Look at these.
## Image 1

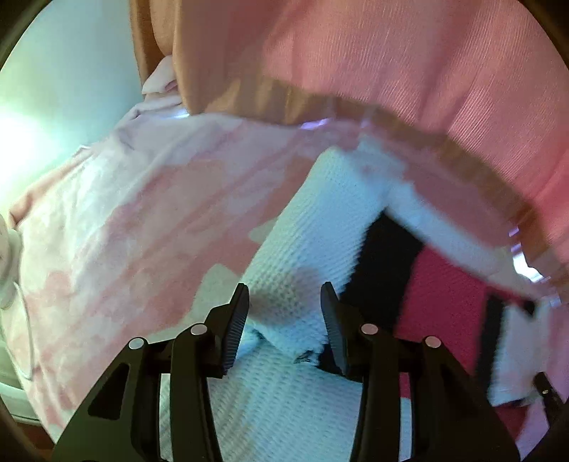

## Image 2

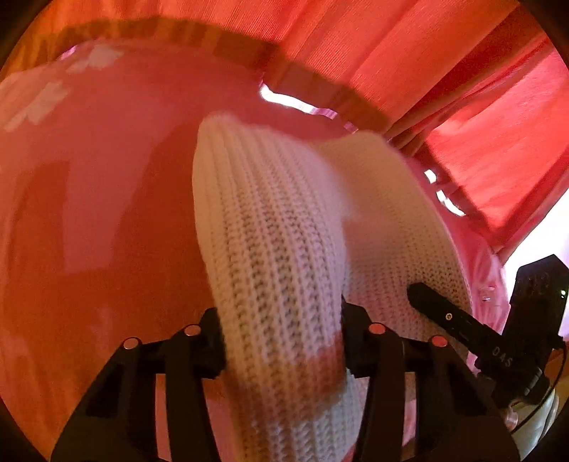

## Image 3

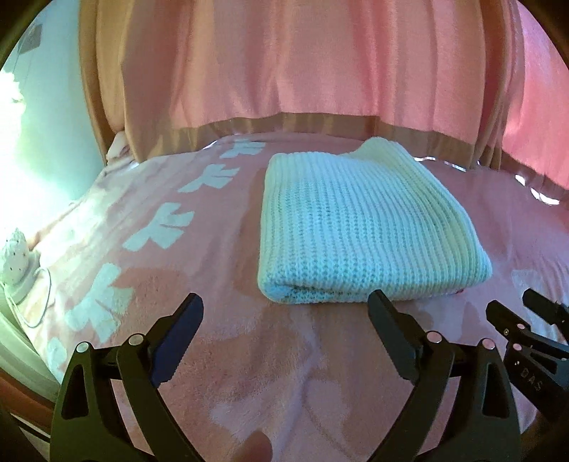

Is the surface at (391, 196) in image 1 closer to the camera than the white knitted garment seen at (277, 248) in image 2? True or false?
false
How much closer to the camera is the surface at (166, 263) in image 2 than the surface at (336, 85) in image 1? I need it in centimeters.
6.9 cm
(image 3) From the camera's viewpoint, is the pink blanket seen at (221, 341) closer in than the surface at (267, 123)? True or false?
true
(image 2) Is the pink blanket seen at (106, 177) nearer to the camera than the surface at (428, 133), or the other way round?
the pink blanket seen at (106, 177)
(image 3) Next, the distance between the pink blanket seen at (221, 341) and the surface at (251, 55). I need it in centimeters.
approx. 48.4 cm
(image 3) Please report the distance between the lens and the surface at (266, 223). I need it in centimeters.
approx. 20.0 cm
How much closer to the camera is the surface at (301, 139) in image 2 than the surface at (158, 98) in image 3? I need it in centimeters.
7.4 cm
